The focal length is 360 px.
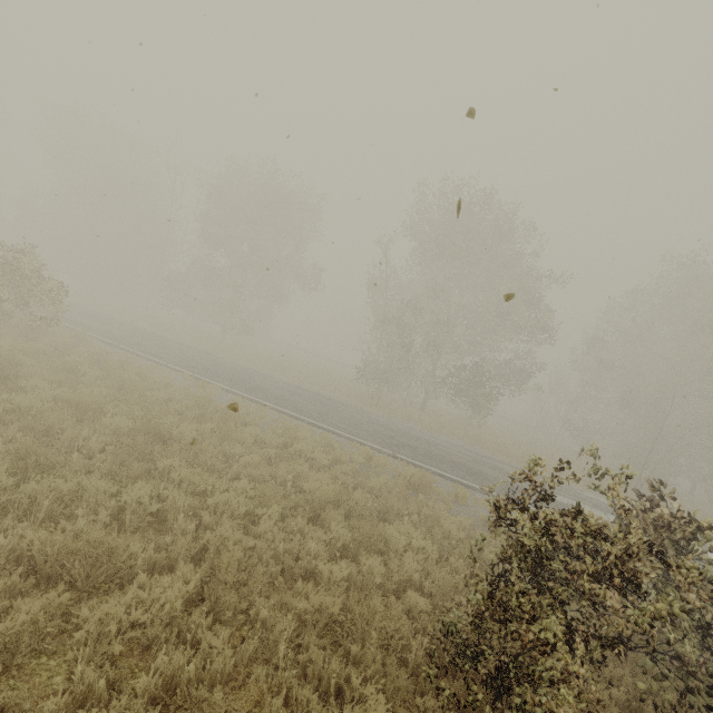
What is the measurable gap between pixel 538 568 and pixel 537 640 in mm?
881

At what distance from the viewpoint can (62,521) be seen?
190 inches

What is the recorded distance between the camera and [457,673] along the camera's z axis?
4090 millimetres

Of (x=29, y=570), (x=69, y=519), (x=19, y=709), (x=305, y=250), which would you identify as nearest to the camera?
(x=19, y=709)

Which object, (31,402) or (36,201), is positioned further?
(36,201)

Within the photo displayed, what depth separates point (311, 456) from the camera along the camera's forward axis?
9648 mm

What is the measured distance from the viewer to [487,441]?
77.0 ft

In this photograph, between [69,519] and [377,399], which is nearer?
[69,519]

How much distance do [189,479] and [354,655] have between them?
4.23m

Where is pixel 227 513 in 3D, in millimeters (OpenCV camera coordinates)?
(-2177, 2648, 6031)

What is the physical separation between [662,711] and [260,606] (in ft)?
17.6

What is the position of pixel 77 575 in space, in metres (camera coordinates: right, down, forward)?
(-3.07, 2.41, 3.92)

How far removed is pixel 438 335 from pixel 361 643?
21212 mm

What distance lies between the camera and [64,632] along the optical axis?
364cm

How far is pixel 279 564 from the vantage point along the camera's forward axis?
5.61m

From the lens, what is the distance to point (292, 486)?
28.3 feet

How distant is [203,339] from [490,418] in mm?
32966

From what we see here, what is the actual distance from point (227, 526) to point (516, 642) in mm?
3870

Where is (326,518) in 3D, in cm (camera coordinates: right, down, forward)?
(-59, 322, 709)

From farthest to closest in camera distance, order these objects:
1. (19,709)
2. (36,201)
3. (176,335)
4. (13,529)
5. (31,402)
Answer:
(36,201)
(176,335)
(31,402)
(13,529)
(19,709)

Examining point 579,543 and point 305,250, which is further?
point 305,250

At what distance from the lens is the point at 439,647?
4762 mm
